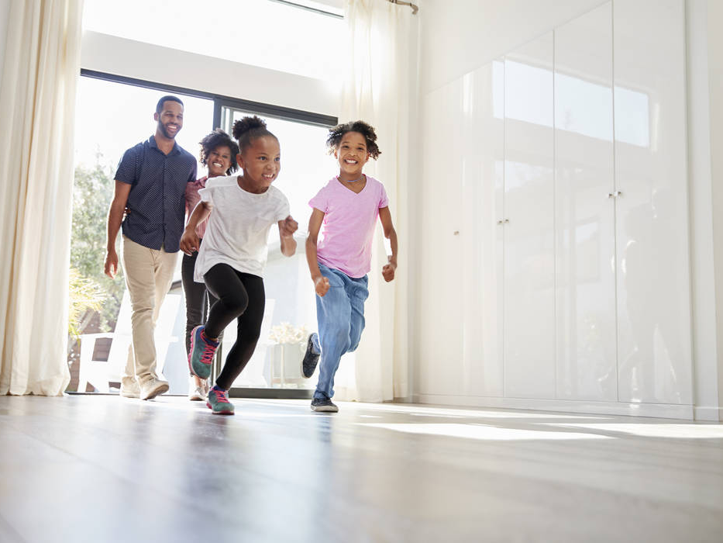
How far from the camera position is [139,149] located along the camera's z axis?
12.1ft

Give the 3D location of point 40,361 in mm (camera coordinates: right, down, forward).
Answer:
(-1720, 480, 3957)

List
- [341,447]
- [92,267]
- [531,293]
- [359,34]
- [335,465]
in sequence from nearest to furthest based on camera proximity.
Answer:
[335,465] < [341,447] < [531,293] < [359,34] < [92,267]

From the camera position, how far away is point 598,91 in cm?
380

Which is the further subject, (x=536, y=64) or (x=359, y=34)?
(x=359, y=34)

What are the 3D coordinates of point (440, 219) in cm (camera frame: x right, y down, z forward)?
(54, -36, 499)

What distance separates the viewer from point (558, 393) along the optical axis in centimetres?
386

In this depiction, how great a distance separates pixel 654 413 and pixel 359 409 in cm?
135

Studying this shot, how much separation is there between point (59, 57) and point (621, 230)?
321 centimetres

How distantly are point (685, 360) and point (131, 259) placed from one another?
2.64 metres

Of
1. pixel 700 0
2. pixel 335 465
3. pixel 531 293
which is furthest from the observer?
pixel 531 293

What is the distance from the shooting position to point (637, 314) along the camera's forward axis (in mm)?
3462

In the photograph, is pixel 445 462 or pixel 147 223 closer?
pixel 445 462

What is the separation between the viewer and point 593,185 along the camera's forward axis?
378cm

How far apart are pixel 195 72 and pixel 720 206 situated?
3252 mm

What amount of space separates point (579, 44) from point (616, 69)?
34cm

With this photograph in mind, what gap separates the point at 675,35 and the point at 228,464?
10.8 feet

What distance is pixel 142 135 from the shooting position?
270 inches

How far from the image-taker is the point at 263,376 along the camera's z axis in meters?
4.95

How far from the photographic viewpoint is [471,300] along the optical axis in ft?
15.2

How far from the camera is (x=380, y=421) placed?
2.34m

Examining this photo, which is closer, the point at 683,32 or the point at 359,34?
the point at 683,32

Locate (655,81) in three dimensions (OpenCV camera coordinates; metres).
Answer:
(1.42, -0.91, 3.50)
